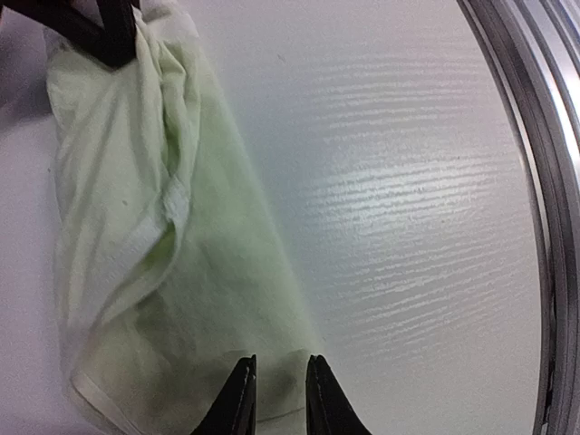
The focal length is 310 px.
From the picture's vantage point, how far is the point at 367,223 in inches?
4.73

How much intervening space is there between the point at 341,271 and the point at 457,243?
0.053 metres

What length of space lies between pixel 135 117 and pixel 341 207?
0.092m

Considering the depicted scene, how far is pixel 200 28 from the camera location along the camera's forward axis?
0.133m

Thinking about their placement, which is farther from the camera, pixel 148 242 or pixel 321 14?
pixel 321 14

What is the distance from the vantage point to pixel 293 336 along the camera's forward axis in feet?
0.376

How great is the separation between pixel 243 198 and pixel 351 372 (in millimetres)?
84

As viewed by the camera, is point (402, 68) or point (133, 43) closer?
point (133, 43)

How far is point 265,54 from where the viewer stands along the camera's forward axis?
0.130 metres

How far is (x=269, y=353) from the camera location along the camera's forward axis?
113 millimetres

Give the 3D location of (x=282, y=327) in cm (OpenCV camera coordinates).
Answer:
(0.0, 4.5, 11.5)

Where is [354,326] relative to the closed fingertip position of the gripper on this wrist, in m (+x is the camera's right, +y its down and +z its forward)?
(0.030, -0.007, 0.023)

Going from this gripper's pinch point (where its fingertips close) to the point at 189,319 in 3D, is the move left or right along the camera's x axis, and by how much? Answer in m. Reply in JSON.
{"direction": "left", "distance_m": 0.036}

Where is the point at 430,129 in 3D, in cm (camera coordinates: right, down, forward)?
(6.7, -3.7, 12.4)

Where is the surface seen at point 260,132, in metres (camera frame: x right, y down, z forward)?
(-0.009, -0.033, 0.126)

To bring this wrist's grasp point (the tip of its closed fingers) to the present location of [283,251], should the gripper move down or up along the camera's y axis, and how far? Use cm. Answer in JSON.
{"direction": "up", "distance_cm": 3.7}

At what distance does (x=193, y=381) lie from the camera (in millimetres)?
112

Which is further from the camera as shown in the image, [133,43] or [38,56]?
[38,56]

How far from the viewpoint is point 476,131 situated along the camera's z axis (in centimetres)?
12.3

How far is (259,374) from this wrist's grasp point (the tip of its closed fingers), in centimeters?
2.4

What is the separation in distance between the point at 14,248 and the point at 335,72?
0.190 meters

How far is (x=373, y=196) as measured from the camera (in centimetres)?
12.1

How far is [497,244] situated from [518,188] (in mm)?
31

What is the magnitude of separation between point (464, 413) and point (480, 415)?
1.1 centimetres

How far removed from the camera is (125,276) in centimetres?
11.2
